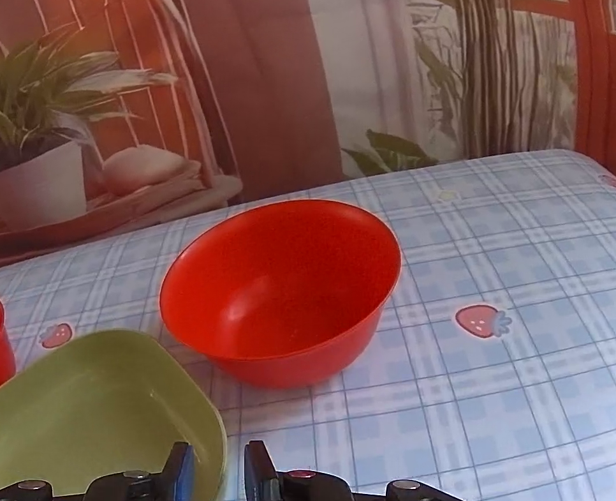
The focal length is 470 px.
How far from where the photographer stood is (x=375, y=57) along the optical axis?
0.445m

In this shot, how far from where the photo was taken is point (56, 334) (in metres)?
0.294

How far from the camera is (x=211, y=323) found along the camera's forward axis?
247 millimetres

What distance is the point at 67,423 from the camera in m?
0.218

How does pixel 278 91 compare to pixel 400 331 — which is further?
pixel 278 91

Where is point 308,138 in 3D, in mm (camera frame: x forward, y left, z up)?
(493, -3, 117)

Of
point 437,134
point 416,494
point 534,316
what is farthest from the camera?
point 437,134

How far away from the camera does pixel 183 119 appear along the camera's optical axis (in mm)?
462

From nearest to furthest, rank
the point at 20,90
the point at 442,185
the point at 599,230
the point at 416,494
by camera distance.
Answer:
the point at 416,494 → the point at 599,230 → the point at 442,185 → the point at 20,90

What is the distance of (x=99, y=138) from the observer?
451 millimetres

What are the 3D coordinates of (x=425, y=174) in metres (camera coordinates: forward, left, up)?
(0.383, -0.098, 0.064)

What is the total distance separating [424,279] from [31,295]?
30.2cm

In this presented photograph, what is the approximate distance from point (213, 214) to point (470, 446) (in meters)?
0.279

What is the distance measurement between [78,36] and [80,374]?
32.6cm

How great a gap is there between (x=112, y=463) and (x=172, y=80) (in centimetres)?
36.6

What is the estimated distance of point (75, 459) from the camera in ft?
0.627

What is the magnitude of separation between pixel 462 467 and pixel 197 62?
0.403 meters

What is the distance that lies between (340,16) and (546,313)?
0.322 meters

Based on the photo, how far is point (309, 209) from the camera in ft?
0.876

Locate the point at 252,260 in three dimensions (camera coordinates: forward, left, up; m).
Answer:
(0.273, 0.032, -0.005)

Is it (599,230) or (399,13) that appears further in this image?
(399,13)

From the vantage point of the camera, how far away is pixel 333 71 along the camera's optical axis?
45.0 cm
